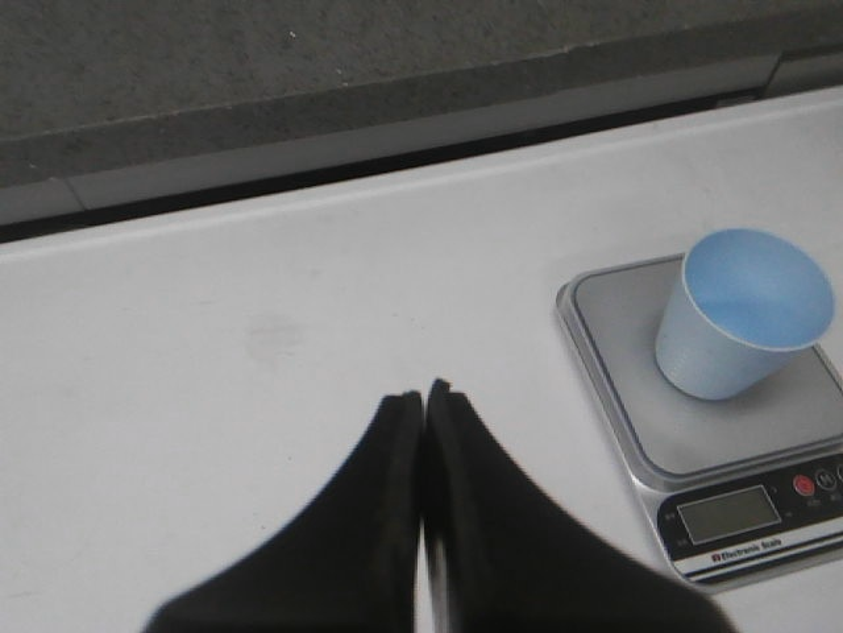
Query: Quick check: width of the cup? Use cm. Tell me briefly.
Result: The estimated width of the cup is 9.8 cm.
